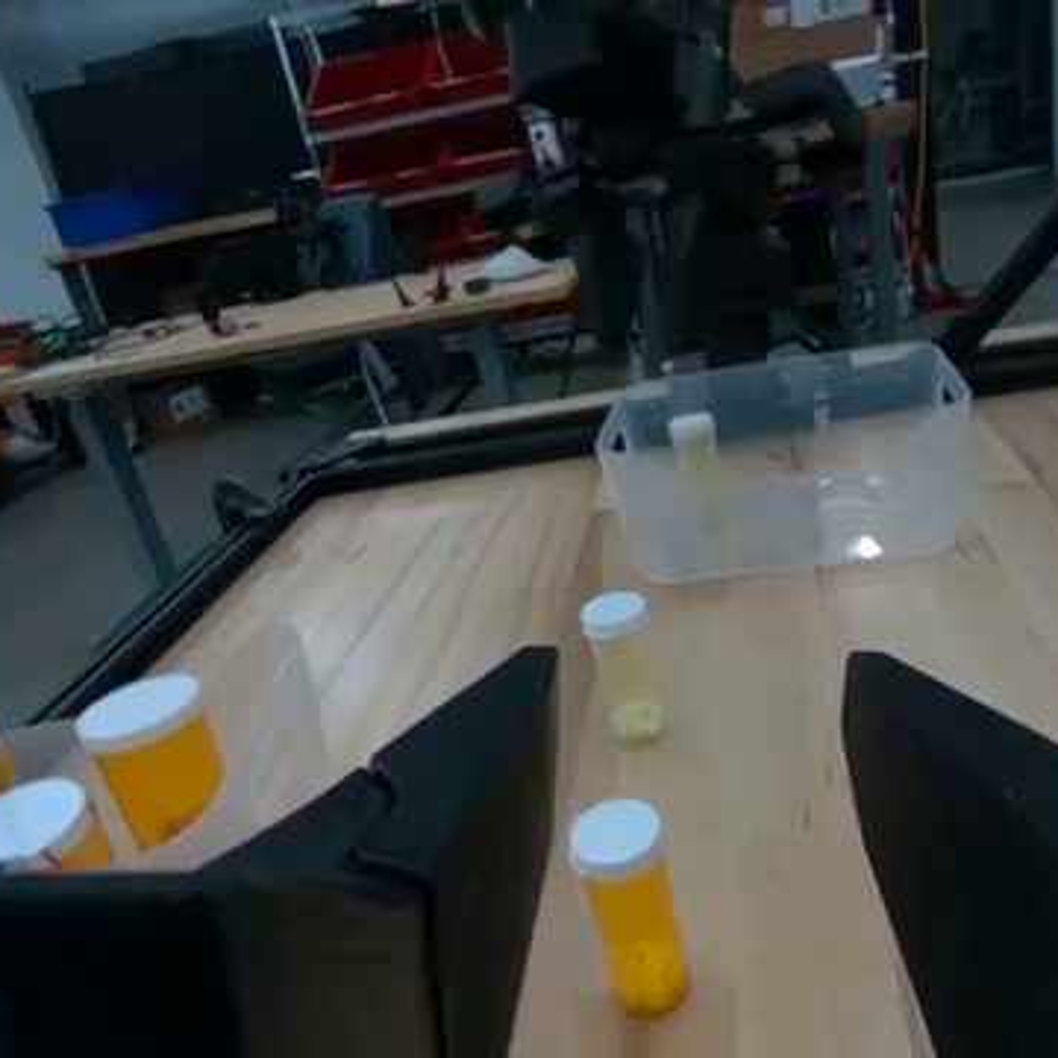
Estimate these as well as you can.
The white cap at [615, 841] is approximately 25 millimeters in width.
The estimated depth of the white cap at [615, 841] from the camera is 261 millimeters.
